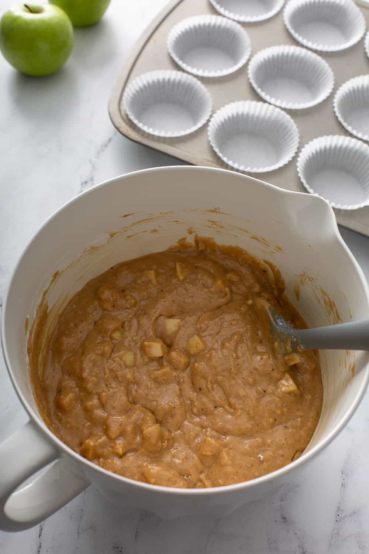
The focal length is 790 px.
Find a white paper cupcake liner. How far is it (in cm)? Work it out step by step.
Pixel: (252, 136)
Opposite edges: (208, 128), (298, 144)
Size in the image = sqrt((298 - 208)**2 + (144 - 128)**2) = 91 px
Physical size ~ 6.9 cm
Distance from the camera = focal length * physical size / size in the image = 790 * 6.9 / 91 = 59.9 cm
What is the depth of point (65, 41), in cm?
59.6
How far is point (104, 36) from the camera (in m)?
0.65
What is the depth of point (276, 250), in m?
0.48
